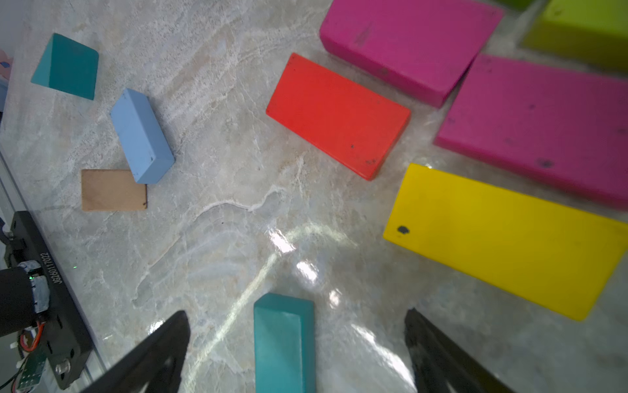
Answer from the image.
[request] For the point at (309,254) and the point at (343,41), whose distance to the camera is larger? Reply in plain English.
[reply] The point at (309,254), it's more distant.
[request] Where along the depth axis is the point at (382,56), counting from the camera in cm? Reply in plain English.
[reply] Around 8.9 centimeters.
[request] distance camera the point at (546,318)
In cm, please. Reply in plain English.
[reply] Depth: 8.2 centimeters.
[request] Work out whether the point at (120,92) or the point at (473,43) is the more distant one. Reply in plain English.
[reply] the point at (120,92)
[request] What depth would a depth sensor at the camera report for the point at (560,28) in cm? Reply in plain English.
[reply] It's 6.8 centimeters away.
